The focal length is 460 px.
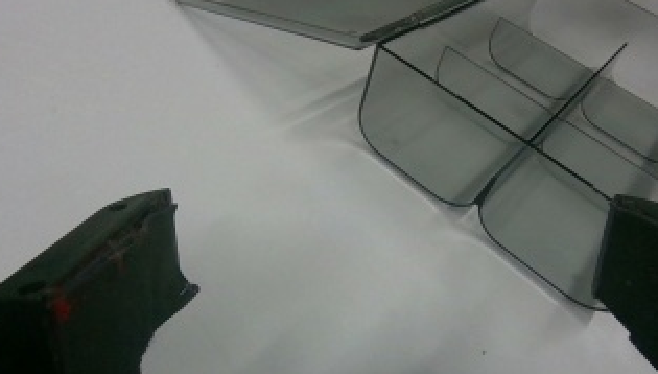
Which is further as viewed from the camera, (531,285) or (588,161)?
(588,161)

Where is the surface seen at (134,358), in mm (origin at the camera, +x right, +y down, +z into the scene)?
(-32, 28, 75)

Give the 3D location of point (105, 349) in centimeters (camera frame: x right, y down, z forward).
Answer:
(-3.3, 2.4, 6.7)

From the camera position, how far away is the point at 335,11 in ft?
0.87

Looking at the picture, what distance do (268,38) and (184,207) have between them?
0.12m

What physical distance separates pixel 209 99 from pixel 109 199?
2.50 inches

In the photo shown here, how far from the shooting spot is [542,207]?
148 mm

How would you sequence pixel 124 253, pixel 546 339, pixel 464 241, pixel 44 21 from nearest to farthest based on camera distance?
pixel 124 253 < pixel 546 339 < pixel 464 241 < pixel 44 21

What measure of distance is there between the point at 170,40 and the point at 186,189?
93 millimetres

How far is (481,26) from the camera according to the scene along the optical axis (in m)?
0.23

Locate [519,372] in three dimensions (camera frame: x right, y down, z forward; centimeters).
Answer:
(5.9, 5.8, 13.7)

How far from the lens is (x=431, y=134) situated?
165 mm

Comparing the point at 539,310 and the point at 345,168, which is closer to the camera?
the point at 539,310

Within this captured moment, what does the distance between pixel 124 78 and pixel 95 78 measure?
0.036 feet

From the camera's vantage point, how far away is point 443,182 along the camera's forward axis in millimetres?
173

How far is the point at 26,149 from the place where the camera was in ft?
0.52

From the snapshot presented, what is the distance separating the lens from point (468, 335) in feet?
0.47

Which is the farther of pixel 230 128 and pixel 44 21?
pixel 44 21

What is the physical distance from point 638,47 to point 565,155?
103 millimetres

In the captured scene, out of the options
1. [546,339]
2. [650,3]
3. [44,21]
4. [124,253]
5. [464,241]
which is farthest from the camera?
[650,3]

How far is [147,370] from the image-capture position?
0.12m

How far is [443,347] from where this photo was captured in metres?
0.14

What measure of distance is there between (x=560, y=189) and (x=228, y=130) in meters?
0.12
